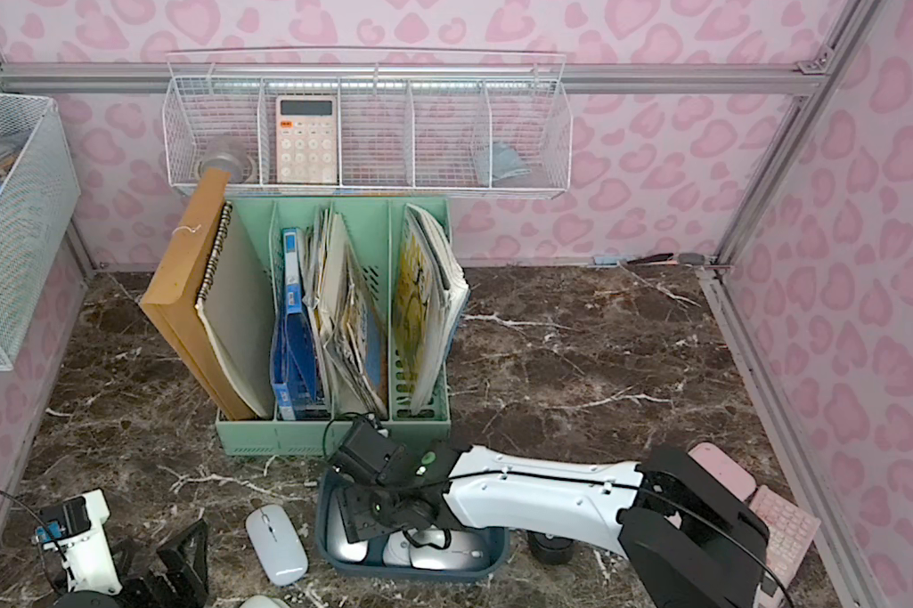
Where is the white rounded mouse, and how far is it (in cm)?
(282, 555), 87.7 cm
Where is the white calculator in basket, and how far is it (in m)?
(306, 125), 0.953 m
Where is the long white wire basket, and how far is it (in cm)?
(344, 120), 100.5 cm
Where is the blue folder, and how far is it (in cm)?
(295, 365), 95.2 cm
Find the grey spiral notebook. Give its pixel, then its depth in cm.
(237, 325), 85.1 cm
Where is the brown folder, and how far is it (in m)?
(169, 301), 0.737 m
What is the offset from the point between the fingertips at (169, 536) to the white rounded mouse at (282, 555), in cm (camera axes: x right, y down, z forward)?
9.2, 8.7, 18.8
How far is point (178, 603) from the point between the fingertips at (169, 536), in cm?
9.5
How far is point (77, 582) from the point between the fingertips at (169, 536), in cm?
12.6
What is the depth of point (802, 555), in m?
0.871
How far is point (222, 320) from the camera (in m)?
0.842
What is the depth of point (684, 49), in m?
0.962
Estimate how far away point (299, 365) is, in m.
0.954
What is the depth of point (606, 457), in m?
0.980
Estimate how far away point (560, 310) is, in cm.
116.6
